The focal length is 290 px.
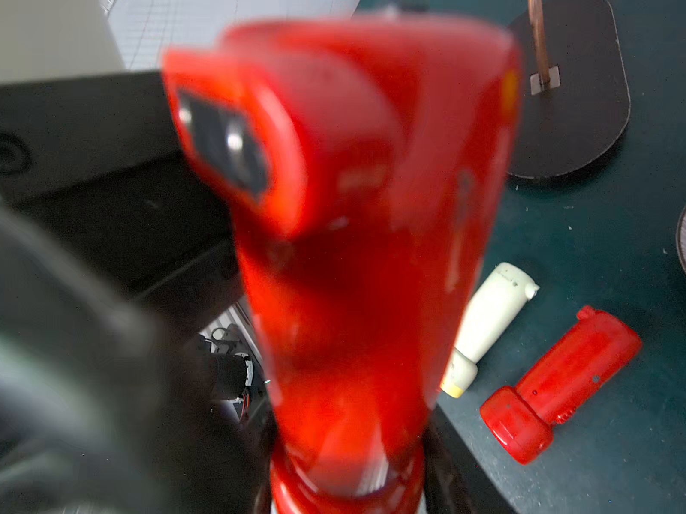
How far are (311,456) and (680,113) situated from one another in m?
0.380

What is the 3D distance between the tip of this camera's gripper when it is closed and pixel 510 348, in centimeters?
23.3

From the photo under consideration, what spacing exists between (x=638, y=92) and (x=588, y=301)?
19.3cm

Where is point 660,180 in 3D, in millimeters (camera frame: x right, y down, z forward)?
(266, -60, 239)

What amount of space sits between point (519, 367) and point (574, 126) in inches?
8.68

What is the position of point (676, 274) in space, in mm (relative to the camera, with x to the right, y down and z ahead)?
(254, 13, 219)

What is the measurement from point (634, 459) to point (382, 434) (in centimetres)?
26.0

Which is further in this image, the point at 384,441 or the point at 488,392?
the point at 488,392

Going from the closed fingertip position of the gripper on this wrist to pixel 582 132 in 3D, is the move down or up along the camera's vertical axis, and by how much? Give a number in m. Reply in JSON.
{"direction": "up", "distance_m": 0.159}

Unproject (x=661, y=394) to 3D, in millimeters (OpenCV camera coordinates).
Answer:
(226, 92, 206)

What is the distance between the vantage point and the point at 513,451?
0.704ft

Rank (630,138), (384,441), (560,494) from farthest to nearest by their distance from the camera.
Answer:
1. (630,138)
2. (560,494)
3. (384,441)

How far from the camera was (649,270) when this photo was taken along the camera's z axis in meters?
0.228

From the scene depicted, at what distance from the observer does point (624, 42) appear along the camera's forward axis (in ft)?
0.933

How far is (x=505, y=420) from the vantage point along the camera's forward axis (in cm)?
22.1

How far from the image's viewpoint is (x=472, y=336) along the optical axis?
0.255 metres

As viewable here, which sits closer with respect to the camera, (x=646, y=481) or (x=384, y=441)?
(x=384, y=441)

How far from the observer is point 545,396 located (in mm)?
216

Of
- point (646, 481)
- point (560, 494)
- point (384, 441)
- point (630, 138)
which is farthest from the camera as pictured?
point (630, 138)

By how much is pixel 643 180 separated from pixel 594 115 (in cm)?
7.0

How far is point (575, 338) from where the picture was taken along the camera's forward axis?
0.218 m

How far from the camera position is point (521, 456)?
21.3 cm

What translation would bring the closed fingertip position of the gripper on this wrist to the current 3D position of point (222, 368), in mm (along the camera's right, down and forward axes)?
(-177, 103, 332)

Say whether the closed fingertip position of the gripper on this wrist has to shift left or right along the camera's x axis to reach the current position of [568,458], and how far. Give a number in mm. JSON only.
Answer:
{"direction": "right", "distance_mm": 172}

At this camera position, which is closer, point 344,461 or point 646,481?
point 344,461

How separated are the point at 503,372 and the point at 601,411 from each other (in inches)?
2.68

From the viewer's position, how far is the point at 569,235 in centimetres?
26.6
